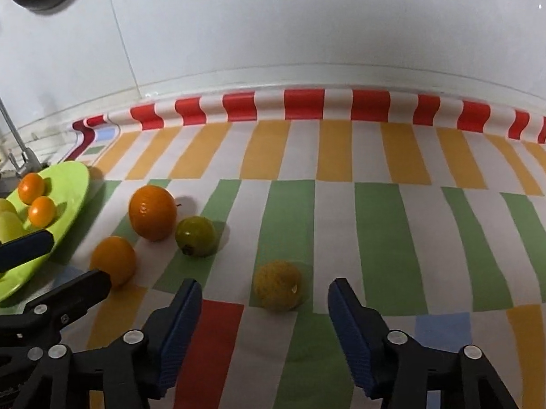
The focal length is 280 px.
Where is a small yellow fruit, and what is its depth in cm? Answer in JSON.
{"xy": [277, 285], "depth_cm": 14.1}
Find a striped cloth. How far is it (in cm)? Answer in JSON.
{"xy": [395, 224], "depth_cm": 18.4}
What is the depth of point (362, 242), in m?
0.178
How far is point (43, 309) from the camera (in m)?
0.085
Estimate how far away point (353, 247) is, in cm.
17.6
